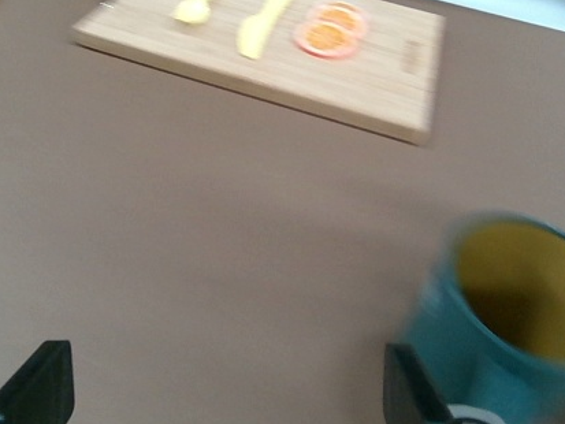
Q: Find the depth of point x=45, y=8.
A: roughly 51.9 centimetres
Q: What is the distance between the camera and point x=456, y=302?
A: roughly 23.3 centimetres
Q: Is it point x=0, y=397 or point x=365, y=253 that's farther from the camera?
A: point x=365, y=253
Q: Estimate the camera's range to point x=274, y=375.
A: roughly 29.1 centimetres
Q: Could you estimate how far point x=23, y=316 is from the camera?
A: roughly 29.0 centimetres
Q: Checking: how far is point x=456, y=302 from point x=489, y=224?
A: roughly 4.4 centimetres
